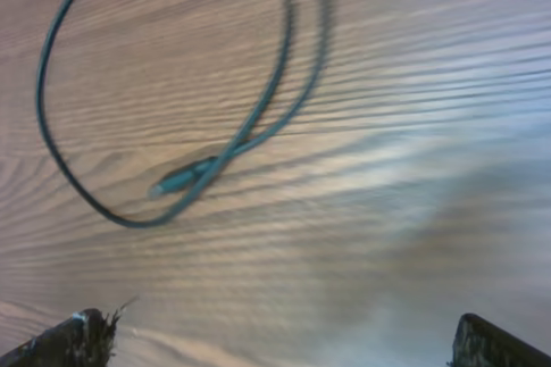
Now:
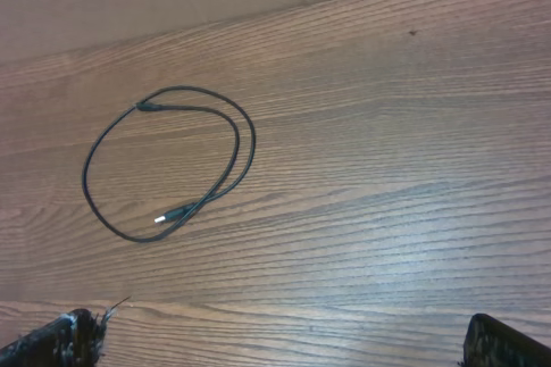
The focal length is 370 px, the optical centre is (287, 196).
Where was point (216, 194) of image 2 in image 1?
[254, 138]
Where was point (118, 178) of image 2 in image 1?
[88, 109]
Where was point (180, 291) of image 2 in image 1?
[205, 322]
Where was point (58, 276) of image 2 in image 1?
[35, 270]
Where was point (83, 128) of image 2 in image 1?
[28, 21]
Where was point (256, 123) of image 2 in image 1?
out of view
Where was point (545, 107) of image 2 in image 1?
out of view
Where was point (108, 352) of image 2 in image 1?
out of view
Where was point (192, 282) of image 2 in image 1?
[225, 309]
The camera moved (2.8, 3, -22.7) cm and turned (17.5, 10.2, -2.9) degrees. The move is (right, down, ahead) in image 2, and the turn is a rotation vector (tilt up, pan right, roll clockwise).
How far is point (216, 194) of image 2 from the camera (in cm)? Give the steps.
In image 1: (254, 138)
Lens distortion: small
Without the rotation = (254, 138) rotated by (-17.5, -10.2, 2.9) degrees = (186, 249)
Disparity in y = 249 - 194 = 55 px
Pixels from centre = 249 - 196 = 53 px
Depth = (focal length · move down - pixels from centre · move ahead) / disparity = (370 · 3 - 53 · (-22.7)) / 55 = (1110 - (-1203.1)) / 55 = 2313.1 / 55 = 42.1 cm
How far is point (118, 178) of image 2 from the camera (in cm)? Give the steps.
In image 1: (88, 109)
Lens distortion: small
Without the rotation = (88, 109) rotated by (-17.5, -10.2, 2.9) degrees = (3, 208)
Disparity in x = 3 - 118 = -115 px
Pixels from centre = 3 - 287 = -284 px
Depth = (focal length · move right - pixels from centre · move ahead) / disparity = (370 · 2.8 - (-284) · (-22.7)) / (-115) = (1036 - 6446.8) / (-115) = -5410.8 / (-115) = 47.1 cm
